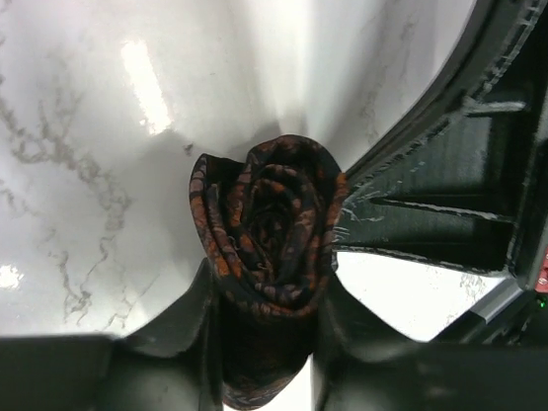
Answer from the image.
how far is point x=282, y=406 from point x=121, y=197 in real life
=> 17.5 cm.
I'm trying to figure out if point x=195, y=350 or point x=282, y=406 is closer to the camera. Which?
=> Point x=195, y=350.
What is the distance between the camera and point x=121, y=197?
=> 13.1 cm.
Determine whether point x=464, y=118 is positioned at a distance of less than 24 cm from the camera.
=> Yep.
